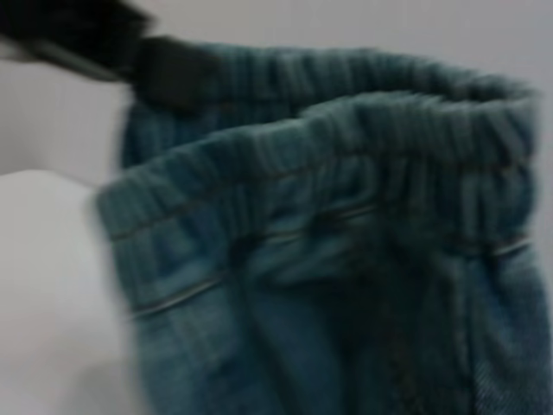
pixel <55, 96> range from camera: 22 inches
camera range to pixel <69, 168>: 23 inches
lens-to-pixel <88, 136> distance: 22 inches
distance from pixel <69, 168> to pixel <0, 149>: 5 inches
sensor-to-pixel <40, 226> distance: 20 inches
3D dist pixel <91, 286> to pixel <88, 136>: 8 inches
